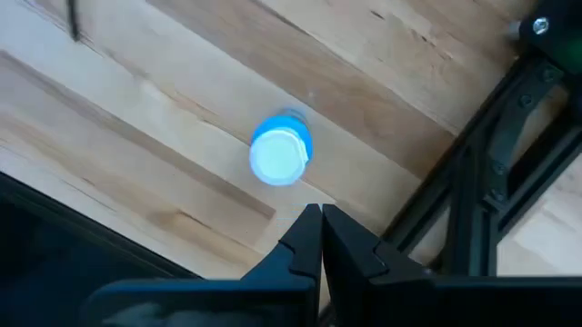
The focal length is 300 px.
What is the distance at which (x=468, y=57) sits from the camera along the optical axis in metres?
0.219

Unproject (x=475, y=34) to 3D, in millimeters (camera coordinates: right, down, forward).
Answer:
(131, -95, 215)

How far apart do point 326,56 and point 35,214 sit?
0.280m

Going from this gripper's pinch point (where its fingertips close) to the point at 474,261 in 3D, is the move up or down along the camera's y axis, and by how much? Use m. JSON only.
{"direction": "down", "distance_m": 0.036}

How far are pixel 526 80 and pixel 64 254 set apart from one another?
1.318 feet

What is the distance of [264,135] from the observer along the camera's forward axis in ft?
0.446

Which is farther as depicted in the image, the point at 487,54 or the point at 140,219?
the point at 140,219

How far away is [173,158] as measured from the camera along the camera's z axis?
9.48 inches

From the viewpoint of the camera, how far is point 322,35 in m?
0.216

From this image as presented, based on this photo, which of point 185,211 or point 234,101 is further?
point 185,211

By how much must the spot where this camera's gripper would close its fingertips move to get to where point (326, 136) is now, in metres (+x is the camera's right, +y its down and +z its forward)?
(0.013, -0.040, 0.126)

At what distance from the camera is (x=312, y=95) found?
22.7 cm

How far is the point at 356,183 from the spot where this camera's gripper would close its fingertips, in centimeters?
14.1

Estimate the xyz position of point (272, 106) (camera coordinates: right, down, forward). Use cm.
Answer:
(-1.9, -4.4, 23.0)

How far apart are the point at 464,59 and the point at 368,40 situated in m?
0.074

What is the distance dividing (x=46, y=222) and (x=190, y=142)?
0.150 metres

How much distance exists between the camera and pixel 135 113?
9.12 inches

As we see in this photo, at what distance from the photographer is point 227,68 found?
0.730ft

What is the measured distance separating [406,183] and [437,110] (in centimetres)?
6.3

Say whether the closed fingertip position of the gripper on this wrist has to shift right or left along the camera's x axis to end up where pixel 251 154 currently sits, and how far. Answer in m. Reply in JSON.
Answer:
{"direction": "left", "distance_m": 0.032}

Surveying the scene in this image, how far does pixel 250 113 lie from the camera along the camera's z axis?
0.759ft

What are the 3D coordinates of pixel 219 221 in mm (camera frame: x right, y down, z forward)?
(-67, 50, 255)

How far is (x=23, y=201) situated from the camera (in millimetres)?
248

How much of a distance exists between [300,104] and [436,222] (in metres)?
0.145
